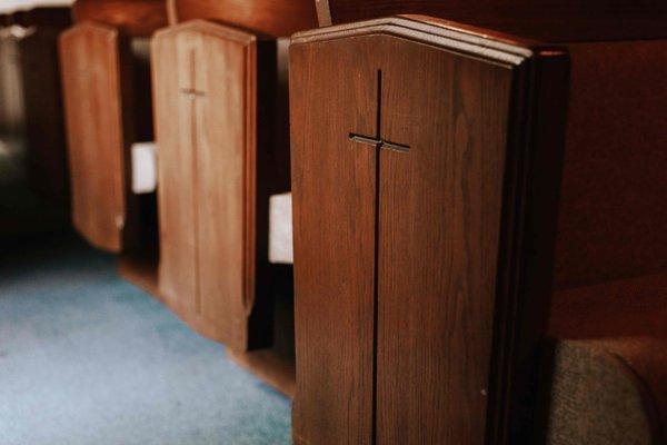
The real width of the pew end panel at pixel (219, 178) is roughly 0.35 meters.
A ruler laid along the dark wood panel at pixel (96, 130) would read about 0.77 meters.
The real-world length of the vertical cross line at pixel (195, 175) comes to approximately 0.74 meters.
